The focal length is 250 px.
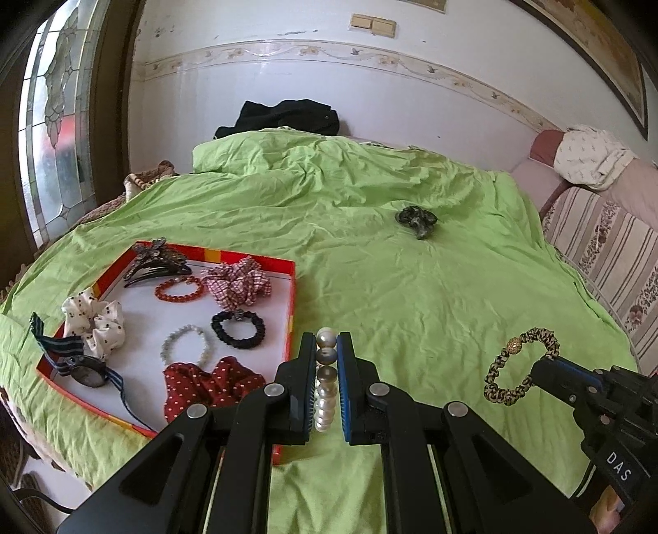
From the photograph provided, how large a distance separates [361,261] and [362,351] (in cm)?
20.0

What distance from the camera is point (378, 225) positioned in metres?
0.573

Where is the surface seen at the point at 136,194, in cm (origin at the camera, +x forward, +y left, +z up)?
(51.8, 51.9, 21.8)

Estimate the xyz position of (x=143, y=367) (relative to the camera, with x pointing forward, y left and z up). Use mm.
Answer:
(187, 180, -92)

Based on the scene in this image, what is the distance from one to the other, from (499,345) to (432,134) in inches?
34.09

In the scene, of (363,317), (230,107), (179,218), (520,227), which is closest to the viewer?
(363,317)

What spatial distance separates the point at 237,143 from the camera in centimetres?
62.9

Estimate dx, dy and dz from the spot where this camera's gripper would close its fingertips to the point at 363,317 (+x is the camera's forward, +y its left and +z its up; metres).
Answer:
(0.190, -0.046, -0.021)

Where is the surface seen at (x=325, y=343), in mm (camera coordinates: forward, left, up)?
(122, 1, -34)

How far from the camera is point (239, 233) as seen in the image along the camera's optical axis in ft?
1.461

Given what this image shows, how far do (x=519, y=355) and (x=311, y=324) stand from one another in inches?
12.21

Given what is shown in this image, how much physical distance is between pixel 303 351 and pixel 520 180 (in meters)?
1.146

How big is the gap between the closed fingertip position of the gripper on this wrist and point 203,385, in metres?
0.120

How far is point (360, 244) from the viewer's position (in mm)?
488

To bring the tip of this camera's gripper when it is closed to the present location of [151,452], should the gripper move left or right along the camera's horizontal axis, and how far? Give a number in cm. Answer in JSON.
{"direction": "left", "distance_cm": 5.0}

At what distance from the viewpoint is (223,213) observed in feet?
1.651

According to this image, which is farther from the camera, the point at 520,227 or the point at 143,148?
the point at 143,148

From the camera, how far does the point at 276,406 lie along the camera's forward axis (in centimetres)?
7.5

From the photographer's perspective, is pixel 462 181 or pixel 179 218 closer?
pixel 179 218

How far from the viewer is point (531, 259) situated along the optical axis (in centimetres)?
53.2

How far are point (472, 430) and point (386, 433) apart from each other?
2.6cm

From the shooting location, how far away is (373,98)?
0.773m

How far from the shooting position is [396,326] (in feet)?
1.037

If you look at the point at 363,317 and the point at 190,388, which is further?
the point at 363,317

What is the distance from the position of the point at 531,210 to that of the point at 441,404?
0.833 metres

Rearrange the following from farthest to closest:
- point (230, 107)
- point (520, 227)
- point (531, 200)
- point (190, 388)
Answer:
1. point (230, 107)
2. point (531, 200)
3. point (520, 227)
4. point (190, 388)

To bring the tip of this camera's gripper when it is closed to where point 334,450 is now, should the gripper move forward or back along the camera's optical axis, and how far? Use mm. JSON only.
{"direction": "forward", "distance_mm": 32}
